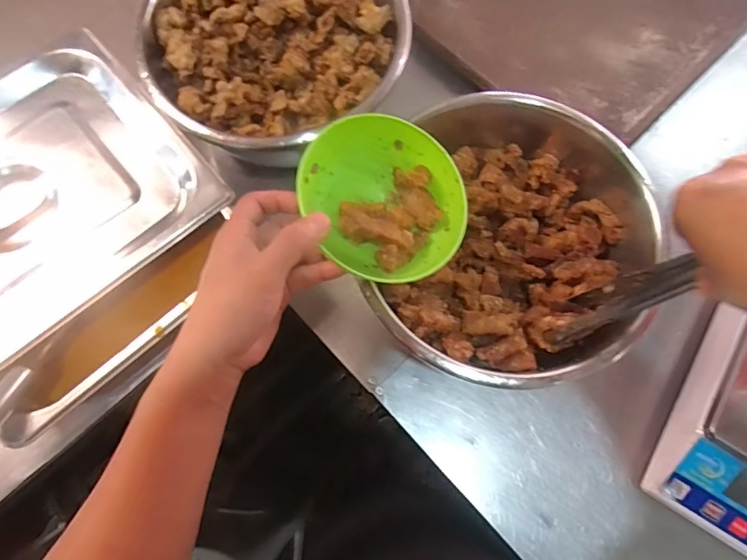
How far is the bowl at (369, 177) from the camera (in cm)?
38.3
